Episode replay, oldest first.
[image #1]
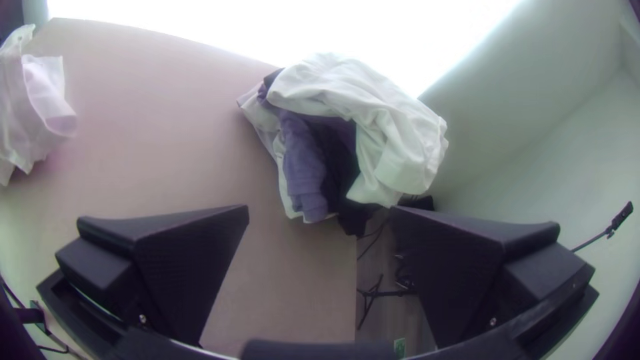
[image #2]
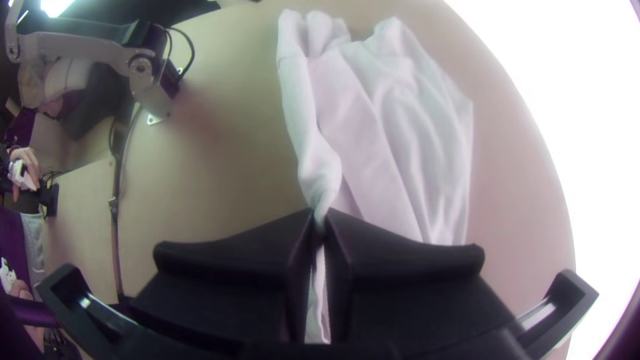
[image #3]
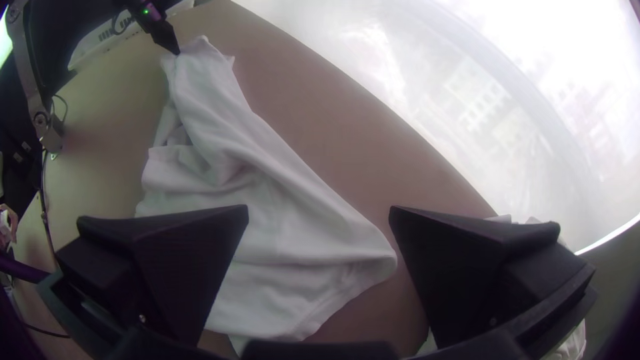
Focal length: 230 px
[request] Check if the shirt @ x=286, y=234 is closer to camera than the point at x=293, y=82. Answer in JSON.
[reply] {"answer": true}
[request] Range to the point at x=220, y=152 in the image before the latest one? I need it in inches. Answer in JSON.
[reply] {"answer_in": 10.9}
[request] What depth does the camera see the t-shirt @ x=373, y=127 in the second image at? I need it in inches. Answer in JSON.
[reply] {"answer_in": 9.6}
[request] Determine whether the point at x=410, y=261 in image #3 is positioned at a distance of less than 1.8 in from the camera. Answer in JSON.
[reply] {"answer": false}
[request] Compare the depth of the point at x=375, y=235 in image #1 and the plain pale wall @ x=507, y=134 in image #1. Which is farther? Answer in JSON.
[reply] {"answer": "point at x=375, y=235 in image #1"}
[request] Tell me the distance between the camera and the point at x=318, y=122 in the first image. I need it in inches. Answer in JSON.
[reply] {"answer_in": 13.5}
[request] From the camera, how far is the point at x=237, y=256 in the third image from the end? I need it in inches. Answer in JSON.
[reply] {"answer_in": 12.4}
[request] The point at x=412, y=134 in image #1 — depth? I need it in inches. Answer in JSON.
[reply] {"answer_in": 11.5}
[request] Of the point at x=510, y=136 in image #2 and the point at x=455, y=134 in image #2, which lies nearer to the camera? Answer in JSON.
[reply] {"answer": "point at x=455, y=134 in image #2"}
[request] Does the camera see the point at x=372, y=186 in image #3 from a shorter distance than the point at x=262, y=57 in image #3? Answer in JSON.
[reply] {"answer": true}
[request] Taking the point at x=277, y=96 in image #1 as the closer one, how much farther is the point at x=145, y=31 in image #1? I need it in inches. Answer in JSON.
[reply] {"answer_in": 5.1}
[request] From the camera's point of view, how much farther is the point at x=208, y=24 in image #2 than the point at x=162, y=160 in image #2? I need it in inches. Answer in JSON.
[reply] {"answer_in": 5.4}
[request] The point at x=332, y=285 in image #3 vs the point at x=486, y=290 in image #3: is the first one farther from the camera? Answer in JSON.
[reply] {"answer": true}
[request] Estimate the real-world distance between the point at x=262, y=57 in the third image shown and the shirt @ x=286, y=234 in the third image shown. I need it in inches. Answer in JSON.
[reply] {"answer_in": 15.3}
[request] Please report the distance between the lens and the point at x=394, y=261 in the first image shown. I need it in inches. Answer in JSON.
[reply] {"answer_in": 57.4}
